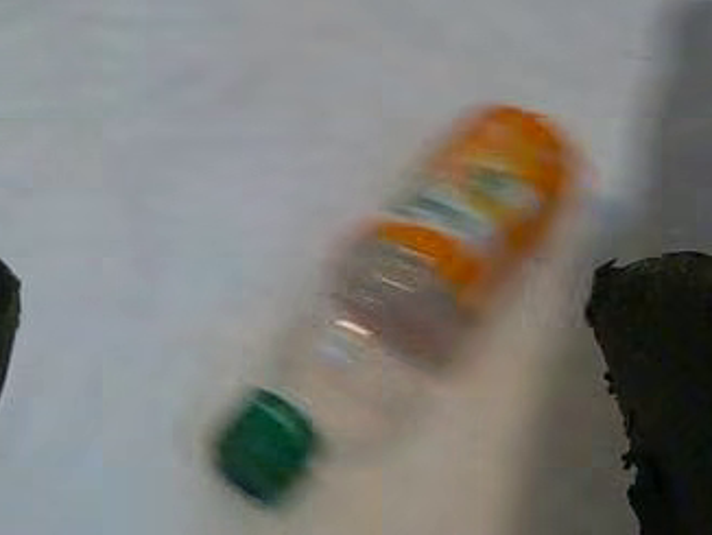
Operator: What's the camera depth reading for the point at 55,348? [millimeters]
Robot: 296 millimeters
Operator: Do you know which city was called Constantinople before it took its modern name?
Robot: Istanbul, in Turkey, was formerly called Constantinople.
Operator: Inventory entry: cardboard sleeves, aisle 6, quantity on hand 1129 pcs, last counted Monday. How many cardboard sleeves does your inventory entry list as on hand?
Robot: 1129 pcs
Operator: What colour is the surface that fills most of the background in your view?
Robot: Pale grey
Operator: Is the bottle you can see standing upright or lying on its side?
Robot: Lying on its side
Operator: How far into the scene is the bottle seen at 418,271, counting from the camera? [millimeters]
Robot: 314 millimeters
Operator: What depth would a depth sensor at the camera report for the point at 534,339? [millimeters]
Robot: 335 millimeters
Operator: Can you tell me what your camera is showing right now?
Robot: A blurry bottle with a green cap and an orange label lies on a pale surface, with dark gripper-like shapes at the left and right edges.
